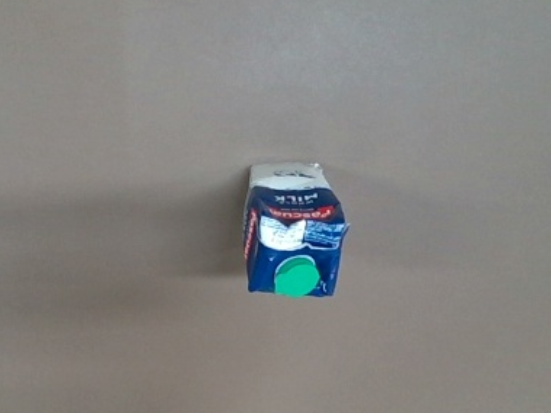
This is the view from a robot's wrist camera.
Determine whether the milk seen at <292, 229> is located at a distance greater than 50 cm from the camera. Answer: No
What distance separates the spot at pixel <202, 155> from the camera? [centimetres] Leave out the unit. Answer: 59.8
If you measured straight from the spot at pixel <480, 92> to the milk seen at <292, 229> with a ruler, what would you get? [centimetres] Leave out the unit. Answer: 31.7
